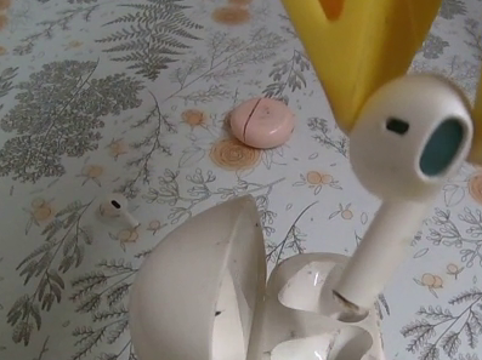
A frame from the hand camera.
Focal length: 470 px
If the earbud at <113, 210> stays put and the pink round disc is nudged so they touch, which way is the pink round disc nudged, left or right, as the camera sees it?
left
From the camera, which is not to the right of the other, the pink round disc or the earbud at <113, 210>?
the earbud
